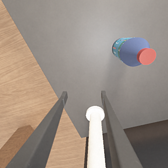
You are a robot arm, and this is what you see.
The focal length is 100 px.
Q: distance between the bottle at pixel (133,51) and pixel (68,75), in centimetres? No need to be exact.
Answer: Roughly 27 cm in a straight line.
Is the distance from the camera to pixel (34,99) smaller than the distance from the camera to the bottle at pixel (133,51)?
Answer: no
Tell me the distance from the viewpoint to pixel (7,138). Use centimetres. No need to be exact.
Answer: 162 cm.
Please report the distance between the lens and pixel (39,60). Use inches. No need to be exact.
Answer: Somewhere near 16 in.
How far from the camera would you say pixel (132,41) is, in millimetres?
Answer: 210 mm from the camera.
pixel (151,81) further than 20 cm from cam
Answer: yes
